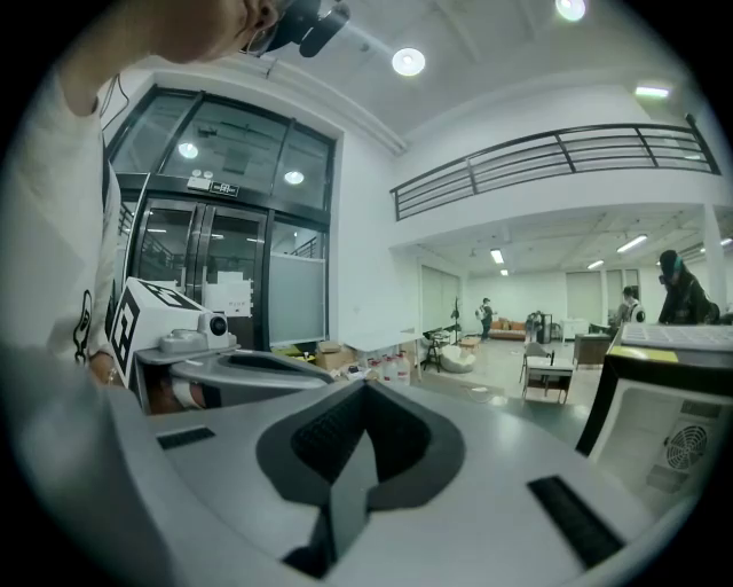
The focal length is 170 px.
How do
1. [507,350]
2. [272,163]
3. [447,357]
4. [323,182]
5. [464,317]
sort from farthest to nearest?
[464,317]
[507,350]
[447,357]
[323,182]
[272,163]

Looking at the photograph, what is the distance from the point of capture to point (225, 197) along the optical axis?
1578mm

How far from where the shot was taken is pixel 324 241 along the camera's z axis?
106.89 inches

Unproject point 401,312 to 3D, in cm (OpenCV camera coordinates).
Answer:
(67.0, 35.1, 358.4)

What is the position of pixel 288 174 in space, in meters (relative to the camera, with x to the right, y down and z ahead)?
(-1.281, -1.901, 2.239)

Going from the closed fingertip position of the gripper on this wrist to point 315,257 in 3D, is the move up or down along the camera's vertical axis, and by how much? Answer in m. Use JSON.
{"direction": "up", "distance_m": 0.666}

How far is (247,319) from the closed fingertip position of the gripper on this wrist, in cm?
232.5

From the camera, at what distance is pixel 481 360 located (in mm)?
3935

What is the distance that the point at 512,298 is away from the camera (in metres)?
5.521

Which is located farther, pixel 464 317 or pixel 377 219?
pixel 464 317

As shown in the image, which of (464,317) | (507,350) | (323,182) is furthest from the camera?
(464,317)

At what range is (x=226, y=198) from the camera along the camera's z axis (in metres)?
1.594

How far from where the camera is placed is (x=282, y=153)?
2.135 meters

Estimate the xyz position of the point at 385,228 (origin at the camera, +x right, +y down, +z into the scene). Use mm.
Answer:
(309, -1313, 3241)

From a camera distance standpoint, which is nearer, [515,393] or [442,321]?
[515,393]

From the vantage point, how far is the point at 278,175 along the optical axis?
84.15 inches

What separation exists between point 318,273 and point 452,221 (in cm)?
221.8

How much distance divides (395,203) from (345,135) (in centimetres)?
168.1

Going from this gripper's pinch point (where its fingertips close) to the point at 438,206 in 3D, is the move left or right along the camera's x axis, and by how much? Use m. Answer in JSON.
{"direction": "right", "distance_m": 1.130}

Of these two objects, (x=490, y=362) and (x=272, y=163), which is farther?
(x=490, y=362)

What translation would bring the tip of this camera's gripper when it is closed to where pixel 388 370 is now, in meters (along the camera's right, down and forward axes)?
(0.285, 1.034, 2.266)

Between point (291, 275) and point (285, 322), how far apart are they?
667 mm

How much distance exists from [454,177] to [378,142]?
77.46 inches

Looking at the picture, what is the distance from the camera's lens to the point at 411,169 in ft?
10.147

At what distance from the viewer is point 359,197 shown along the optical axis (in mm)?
2781

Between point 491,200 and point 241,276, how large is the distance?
136.28 inches

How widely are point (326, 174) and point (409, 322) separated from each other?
345.8cm
